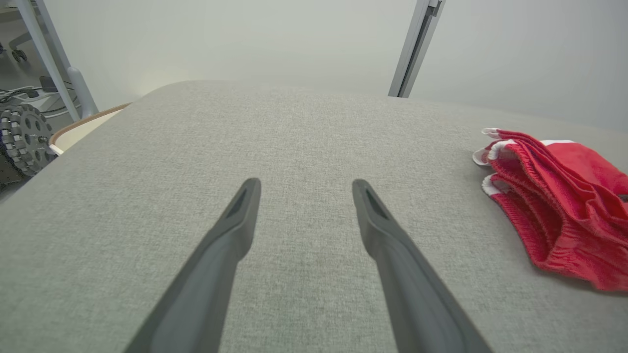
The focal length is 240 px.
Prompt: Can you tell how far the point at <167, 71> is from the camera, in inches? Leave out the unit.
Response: 29.3

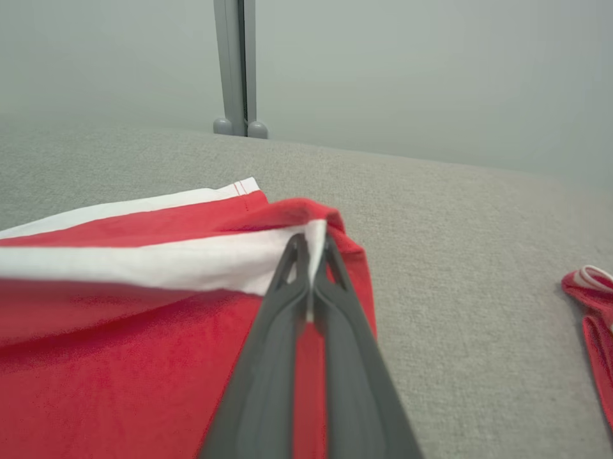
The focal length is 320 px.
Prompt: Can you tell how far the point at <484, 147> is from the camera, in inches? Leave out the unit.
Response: 23.9

